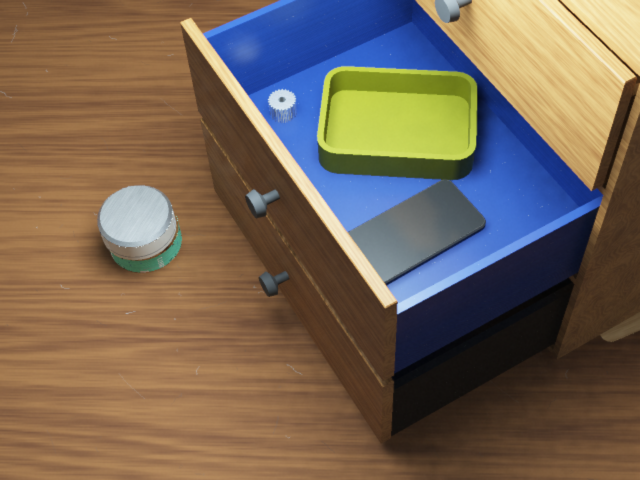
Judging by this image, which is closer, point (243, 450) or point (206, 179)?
point (243, 450)

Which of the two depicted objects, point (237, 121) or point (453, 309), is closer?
point (453, 309)

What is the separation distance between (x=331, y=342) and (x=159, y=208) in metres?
0.26

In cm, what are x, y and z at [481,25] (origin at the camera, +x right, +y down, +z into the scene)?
(14.2, -18.9, 90.3)

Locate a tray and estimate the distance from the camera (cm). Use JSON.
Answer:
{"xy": [398, 123], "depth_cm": 109.4}

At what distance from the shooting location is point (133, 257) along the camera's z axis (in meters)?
1.15

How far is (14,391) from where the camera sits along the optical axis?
111.1 centimetres

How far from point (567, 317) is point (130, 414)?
0.47 m

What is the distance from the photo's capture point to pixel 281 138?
109.2cm

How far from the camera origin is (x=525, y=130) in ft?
3.47

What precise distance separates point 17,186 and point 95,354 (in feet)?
0.87

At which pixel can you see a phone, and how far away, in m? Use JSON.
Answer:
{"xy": [417, 230], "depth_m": 1.010}

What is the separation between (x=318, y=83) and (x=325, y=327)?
0.912 ft

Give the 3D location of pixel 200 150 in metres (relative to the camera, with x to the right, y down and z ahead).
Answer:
(-0.150, -0.112, 1.288)

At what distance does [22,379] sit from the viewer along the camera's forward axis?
3.671ft

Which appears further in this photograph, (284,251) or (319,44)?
(319,44)

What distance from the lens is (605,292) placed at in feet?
3.38

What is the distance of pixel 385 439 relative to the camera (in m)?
1.05

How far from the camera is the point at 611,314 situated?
1092 millimetres
